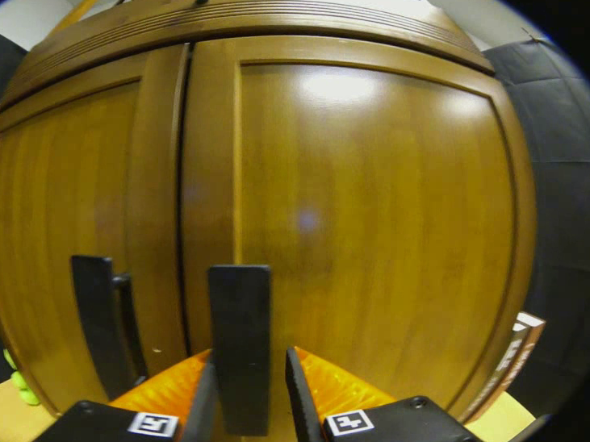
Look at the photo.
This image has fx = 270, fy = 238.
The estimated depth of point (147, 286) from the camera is 0.14 meters.
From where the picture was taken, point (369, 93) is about 0.15 meters away.
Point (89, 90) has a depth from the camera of 0.13 meters.
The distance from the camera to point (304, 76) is 0.14 meters.
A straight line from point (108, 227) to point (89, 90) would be 0.13 meters long.
